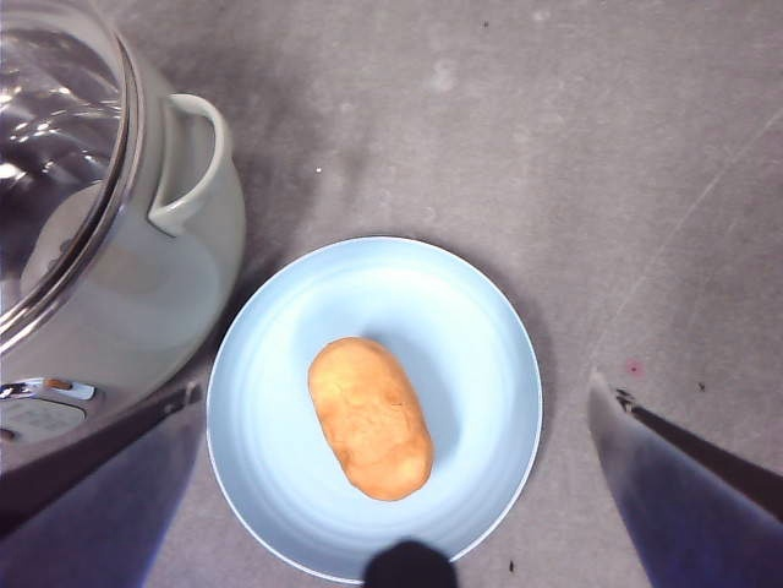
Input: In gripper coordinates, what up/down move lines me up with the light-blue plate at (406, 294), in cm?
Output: 5.9 cm down
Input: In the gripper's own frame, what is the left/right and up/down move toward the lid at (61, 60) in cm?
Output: 20.2 cm left; 8.2 cm up
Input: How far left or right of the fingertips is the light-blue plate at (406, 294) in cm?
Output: 0.4 cm right
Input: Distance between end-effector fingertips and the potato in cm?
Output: 16.1 cm
